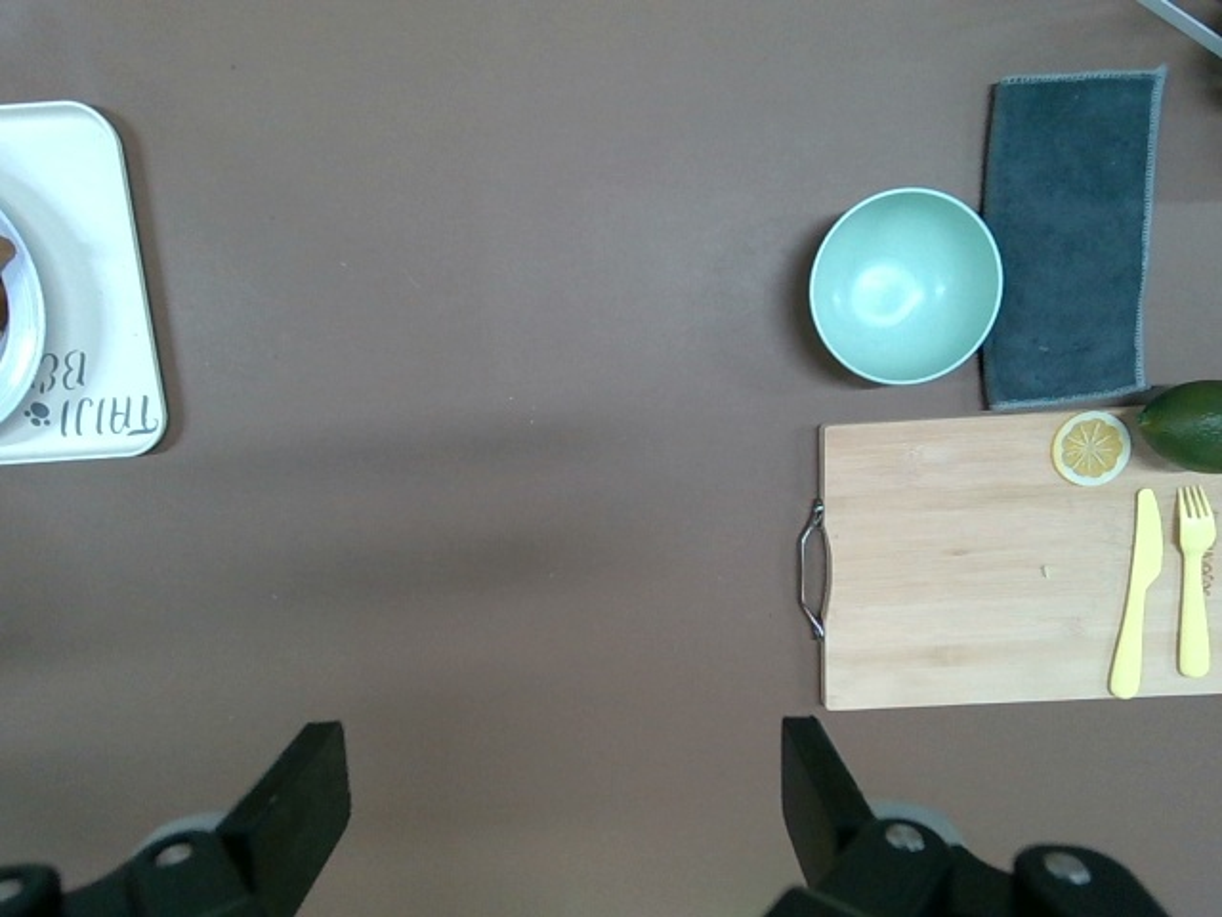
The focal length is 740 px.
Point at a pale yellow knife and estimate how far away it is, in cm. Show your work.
Position in the image: (1148, 533)
Edge pixels: (1124, 698), (1154, 496)
Apparent span = √((1154 − 1124)² + (698 − 496)²) = 204 px
Physical span ≈ 16.8 cm
Distance from the camera = focal length × physical span / apparent span = 740 × 16.8 / 204 = 60.9 cm
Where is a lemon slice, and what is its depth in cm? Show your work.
Position in the image: (1093, 447)
Edge pixels: (1053, 448), (1131, 448)
Apparent span = 1131 − 1053 = 78 px
Physical span ≈ 6.0 cm
Distance from the camera = focal length × physical span / apparent span = 740 × 6.0 / 78 = 56.9 cm
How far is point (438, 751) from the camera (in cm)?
63.0
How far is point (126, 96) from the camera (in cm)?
54.9
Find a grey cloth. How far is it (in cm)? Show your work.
Position in the image: (1072, 134)
Edge pixels: (1059, 401), (1077, 75)
Apparent span = √((1077 − 1059)² + (401 − 75)²) = 326 px
Physical span ≈ 23.7 cm
Distance from the camera = focal length × physical span / apparent span = 740 × 23.7 / 326 = 53.8 cm
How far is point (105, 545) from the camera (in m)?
0.606
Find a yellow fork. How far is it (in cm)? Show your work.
Position in the image: (1194, 650)
Edge pixels: (1197, 488), (1197, 677)
Apparent span = 677 − 488 = 189 px
Physical span ≈ 15.7 cm
Distance from the camera = focal length × physical span / apparent span = 740 × 15.7 / 189 = 61.5 cm
